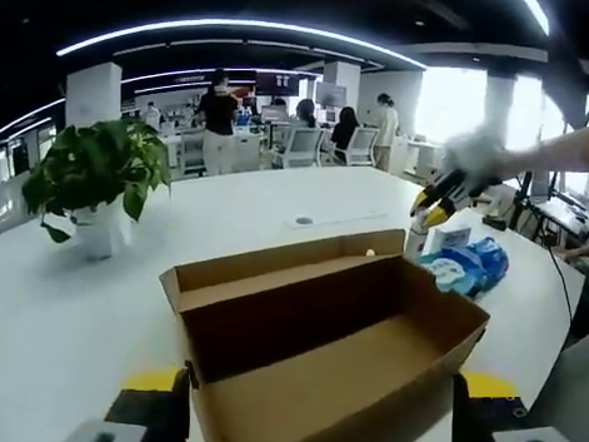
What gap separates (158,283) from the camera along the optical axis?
1.341 feet

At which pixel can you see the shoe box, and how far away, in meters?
[329,352], 0.288 meters

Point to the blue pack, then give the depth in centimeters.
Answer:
[467,267], 40.1 centimeters

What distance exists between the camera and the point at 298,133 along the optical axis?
2.580 metres

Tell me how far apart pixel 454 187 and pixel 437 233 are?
0.436ft

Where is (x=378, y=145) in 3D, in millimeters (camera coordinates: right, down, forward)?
(1105, -1039, 3352)

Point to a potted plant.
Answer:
(98,175)

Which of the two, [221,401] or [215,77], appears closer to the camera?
[221,401]

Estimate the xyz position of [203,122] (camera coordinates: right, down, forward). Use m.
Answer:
(-0.983, -1.065, 2.565)

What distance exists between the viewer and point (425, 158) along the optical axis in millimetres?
4102

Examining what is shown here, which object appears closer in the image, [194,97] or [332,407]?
[332,407]

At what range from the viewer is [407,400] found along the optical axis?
0.608ft

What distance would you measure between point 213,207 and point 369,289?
548mm

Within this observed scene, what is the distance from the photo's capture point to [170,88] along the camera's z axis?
17.366 ft

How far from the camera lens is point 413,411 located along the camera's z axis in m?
0.204

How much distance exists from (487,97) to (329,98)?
2758 mm

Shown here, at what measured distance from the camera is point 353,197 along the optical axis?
85.8 centimetres

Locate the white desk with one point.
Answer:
(48, 327)

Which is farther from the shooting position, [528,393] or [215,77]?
[215,77]

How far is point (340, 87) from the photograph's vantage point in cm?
356.9

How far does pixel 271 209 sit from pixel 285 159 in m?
2.104
